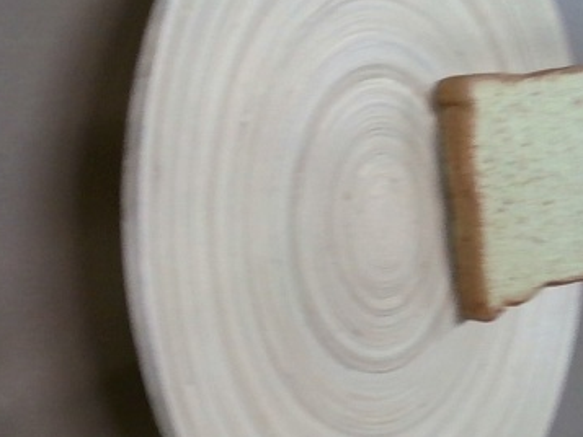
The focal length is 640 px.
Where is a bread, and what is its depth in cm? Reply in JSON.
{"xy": [547, 152], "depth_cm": 30.4}
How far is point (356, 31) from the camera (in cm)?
24.7
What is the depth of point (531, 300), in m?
0.332
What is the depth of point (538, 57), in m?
0.319
